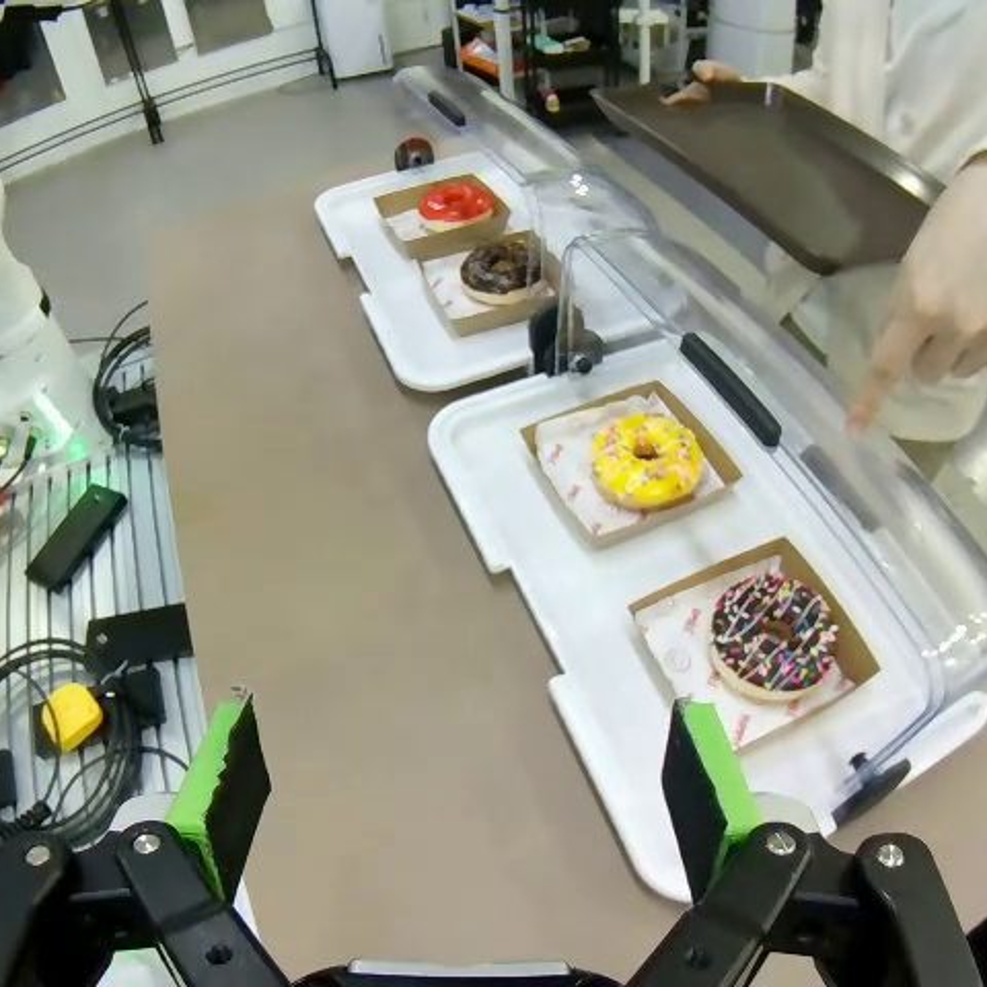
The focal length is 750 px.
If this photo were mirrored left to right, would the yellow donut at <644, 453> end up on the right half?
A) yes
B) no
B
Bucketing x into two bins where bin 0 is the left half, which does the part of the dark tray at <846, 204> fall in, column 1 or column 0?
A) column 1
B) column 0
A
Asked which side of the red donut at <453, 206> the chocolate donut at <772, 626> is on, which answer would be a lie, right or left?
A) right
B) left
B
Which appears later when sweeping across the photo from left to right, the red donut at <453, 206> or the chocolate donut at <772, 626>?
A) the chocolate donut
B) the red donut
A
Which is safer from a crop that removes the bottom part of the photo, the chocolate donut at <772, 626> or the red donut at <453, 206>?
A) the red donut
B) the chocolate donut
A
